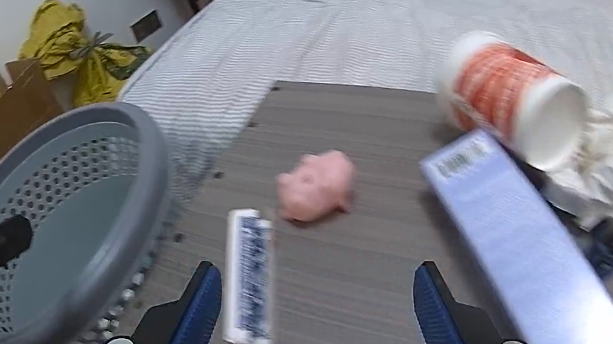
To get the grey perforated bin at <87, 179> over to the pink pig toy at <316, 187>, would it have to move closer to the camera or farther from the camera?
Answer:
closer
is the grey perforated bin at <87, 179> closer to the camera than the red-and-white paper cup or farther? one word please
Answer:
farther
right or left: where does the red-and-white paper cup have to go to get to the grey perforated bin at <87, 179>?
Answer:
left
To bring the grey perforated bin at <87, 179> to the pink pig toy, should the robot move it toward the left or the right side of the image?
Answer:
right
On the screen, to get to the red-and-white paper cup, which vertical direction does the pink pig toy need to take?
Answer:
up
